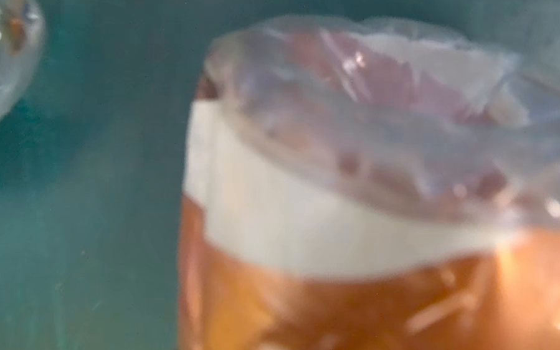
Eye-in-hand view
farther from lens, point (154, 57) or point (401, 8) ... Point (154, 57).
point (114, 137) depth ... 12 cm.
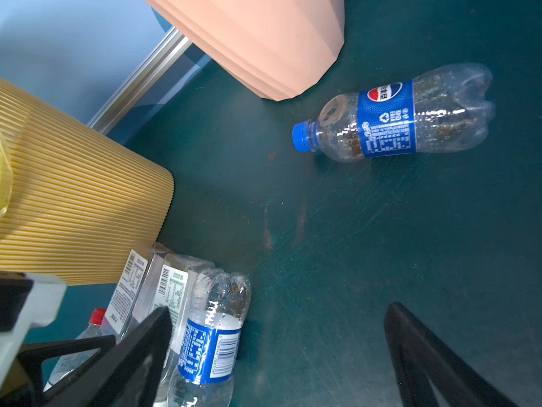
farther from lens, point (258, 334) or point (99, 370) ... Point (258, 334).
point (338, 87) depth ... 27 cm.
